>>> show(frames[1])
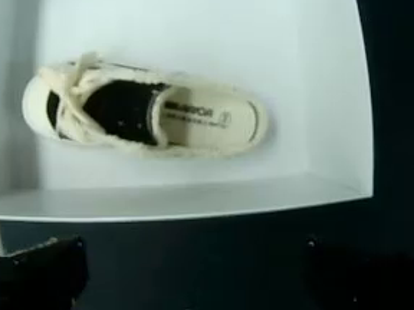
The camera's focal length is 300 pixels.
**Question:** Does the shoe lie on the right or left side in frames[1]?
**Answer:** left

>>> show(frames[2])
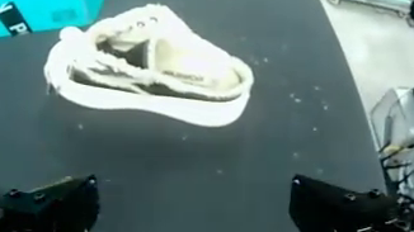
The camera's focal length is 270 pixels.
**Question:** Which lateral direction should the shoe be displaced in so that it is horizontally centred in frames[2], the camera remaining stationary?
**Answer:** right

